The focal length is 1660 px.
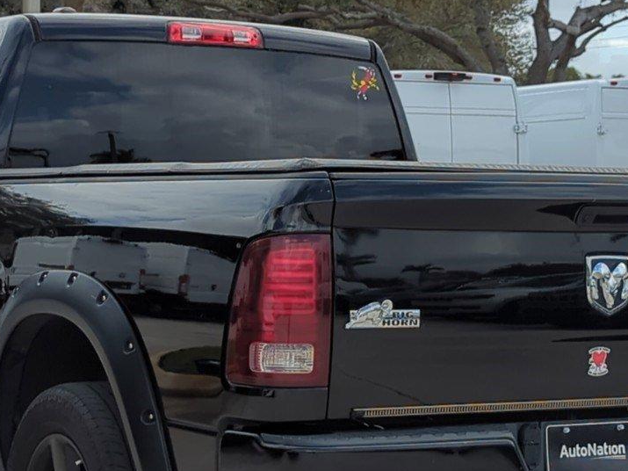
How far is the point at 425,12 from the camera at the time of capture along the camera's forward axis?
38.6m

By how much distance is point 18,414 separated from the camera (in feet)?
17.4

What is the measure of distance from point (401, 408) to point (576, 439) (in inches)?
22.2

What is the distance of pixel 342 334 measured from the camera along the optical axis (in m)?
4.13

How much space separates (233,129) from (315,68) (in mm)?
522

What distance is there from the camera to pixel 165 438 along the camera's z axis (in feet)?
14.4

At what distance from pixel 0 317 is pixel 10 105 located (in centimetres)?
98

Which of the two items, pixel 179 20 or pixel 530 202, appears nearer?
pixel 530 202

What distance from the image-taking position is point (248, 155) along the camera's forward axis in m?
6.16

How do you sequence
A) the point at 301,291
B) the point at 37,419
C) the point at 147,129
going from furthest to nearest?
1. the point at 147,129
2. the point at 37,419
3. the point at 301,291

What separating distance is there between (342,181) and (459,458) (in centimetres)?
76

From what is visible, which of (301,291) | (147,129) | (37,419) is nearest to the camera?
(301,291)

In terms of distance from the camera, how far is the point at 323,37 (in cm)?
664

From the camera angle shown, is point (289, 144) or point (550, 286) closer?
point (550, 286)

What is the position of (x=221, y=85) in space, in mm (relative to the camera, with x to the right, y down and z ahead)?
(-343, -556, 6196)

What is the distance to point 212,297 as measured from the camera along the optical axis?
424 cm

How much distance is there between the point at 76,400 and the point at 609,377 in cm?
150

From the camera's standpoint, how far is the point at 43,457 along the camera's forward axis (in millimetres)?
4951

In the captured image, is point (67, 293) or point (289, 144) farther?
point (289, 144)

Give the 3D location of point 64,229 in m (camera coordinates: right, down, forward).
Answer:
(-0.74, -0.02, 4.94)

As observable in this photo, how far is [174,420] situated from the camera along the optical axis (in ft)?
14.3

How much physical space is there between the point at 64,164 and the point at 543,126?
47.1 feet

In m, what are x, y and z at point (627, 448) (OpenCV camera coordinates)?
(0.87, 0.59, 4.58)
